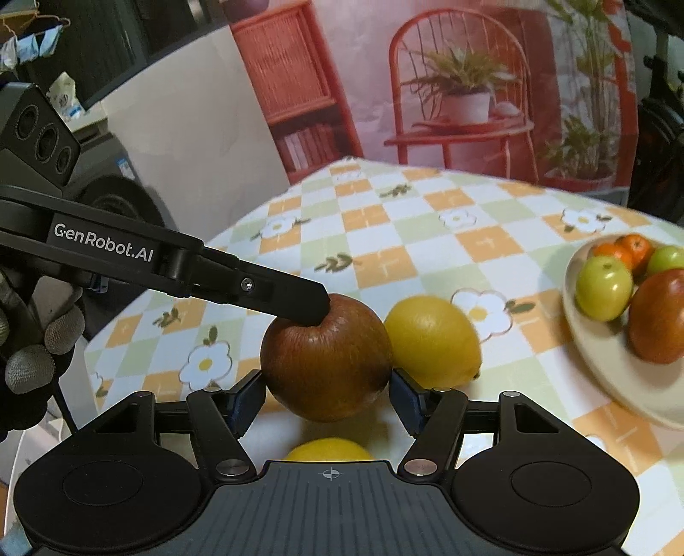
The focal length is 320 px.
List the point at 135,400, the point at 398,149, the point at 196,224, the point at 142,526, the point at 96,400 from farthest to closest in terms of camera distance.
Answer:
the point at 196,224
the point at 398,149
the point at 96,400
the point at 135,400
the point at 142,526

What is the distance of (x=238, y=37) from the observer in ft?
1.831

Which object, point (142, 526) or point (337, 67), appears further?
point (337, 67)

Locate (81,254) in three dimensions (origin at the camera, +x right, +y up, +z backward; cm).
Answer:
(-7.0, 1.3, -7.0)

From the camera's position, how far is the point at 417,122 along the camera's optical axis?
0.713 metres

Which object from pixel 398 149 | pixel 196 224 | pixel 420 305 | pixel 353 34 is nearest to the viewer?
pixel 420 305

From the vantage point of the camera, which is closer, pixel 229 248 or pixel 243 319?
pixel 243 319

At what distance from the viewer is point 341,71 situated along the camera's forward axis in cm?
62.7

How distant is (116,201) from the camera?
2.964ft

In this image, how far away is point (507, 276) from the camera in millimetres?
242

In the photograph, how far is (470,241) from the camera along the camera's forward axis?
29.1 centimetres

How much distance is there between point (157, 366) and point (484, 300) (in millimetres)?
303

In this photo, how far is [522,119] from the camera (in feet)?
2.181

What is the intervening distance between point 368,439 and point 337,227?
267 millimetres

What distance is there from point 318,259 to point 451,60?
2.243 feet

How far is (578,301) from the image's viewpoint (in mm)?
177

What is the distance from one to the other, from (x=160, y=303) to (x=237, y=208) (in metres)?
0.911

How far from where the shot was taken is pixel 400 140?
2.457ft

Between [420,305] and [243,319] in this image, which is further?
[243,319]

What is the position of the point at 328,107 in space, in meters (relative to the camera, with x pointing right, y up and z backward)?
(0.002, 0.473, -0.690)

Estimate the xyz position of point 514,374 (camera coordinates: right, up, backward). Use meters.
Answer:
(0.120, -0.048, -0.176)

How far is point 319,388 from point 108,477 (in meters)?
0.087

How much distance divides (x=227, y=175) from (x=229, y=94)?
317 mm
